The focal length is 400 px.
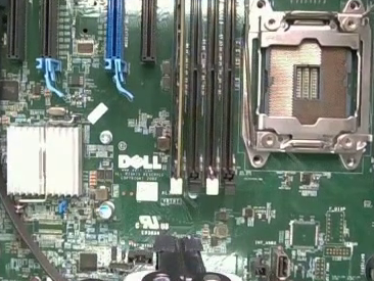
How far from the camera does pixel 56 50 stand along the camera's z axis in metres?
0.241

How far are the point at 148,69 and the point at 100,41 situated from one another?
0.035 m

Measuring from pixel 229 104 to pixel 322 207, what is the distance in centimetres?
8.5

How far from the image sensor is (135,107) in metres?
0.246

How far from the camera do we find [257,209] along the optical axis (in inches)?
9.97

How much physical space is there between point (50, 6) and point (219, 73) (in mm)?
109

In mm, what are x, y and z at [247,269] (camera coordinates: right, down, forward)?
(37, 79, 255)

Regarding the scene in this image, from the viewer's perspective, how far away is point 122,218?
24.9 cm

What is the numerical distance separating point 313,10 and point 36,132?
184 millimetres

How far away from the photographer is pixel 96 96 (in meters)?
0.245

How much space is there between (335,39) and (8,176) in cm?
21.3

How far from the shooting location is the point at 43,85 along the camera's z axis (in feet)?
0.797

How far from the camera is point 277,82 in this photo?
0.247 metres

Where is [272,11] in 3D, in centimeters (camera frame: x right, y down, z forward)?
(5.1, -7.8, 24.6)

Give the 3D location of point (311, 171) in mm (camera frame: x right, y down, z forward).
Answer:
(75, 19, 254)

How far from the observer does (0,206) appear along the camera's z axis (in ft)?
0.807

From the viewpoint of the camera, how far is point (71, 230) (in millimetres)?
248

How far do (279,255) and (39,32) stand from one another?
200 mm
